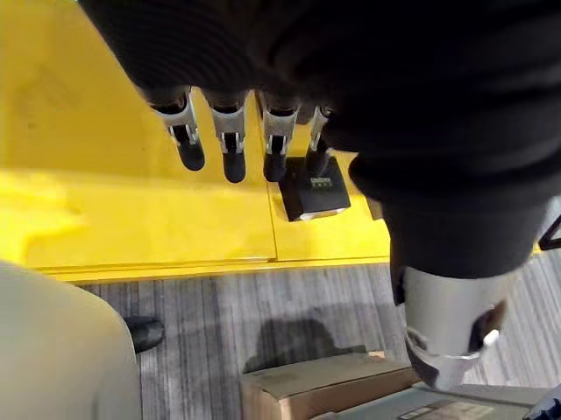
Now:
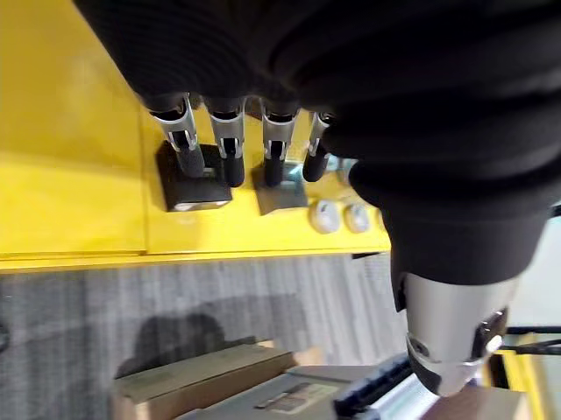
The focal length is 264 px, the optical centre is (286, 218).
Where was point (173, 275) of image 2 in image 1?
[284, 280]
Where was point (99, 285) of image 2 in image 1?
[226, 288]
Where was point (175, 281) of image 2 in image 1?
[285, 286]
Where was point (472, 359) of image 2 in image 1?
on the gripper
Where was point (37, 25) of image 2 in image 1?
hidden
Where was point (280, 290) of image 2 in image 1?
[385, 298]
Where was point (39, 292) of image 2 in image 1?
[184, 293]
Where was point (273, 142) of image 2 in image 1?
on the gripper
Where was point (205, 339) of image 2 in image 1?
[315, 344]
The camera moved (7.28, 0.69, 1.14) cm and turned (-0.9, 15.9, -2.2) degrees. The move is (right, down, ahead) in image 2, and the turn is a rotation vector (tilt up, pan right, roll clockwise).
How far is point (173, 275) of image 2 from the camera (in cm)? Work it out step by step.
Match in image 1: (284, 280)
Lens distortion: small
With the camera's turn undone = (284, 280) rotated by (0.9, -15.9, 2.2) degrees = (206, 277)
Shift in x = 206 - 173 = 33 px
Pixels from centre = 206 - 286 = -80 px
Depth = (focal length * move right - pixels from centre * move ahead) / shift = (264 * 7.28 - (-80) * 1.14) / 33 = (1921.92 - (-91.2)) / 33 = 2013.12 / 33 = 61.0 cm
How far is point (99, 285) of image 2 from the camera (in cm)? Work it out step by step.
Match in image 1: (226, 288)
Lens distortion: small
With the camera's turn undone = (226, 288) rotated by (0.9, -15.9, 2.2) degrees = (139, 287)
Shift in x = 139 - 99 = 40 px
Pixels from centre = 139 - 286 = -147 px
Depth = (focal length * move right - pixels from centre * move ahead) / shift = (264 * 7.28 - (-147) * 1.14) / 40 = (1921.92 - (-167.58)) / 40 = 2089.5 / 40 = 52.2 cm
